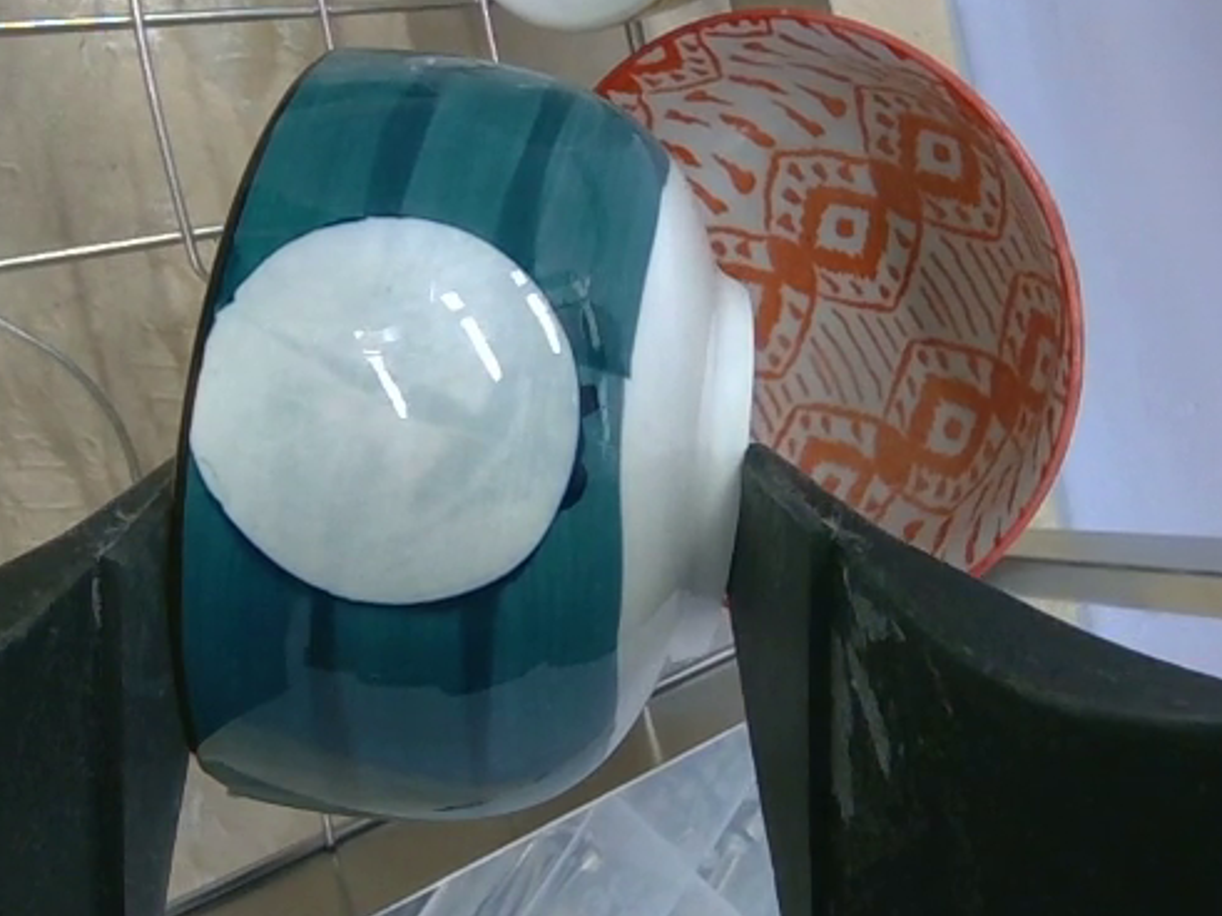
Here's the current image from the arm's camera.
Q: Point to the teal bowl. Return JSON.
A: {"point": [431, 464]}
Q: Give a pixel on a red-patterned bowl, and its distance along the optical axis in mm. Return JSON.
A: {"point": [899, 314], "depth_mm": 234}
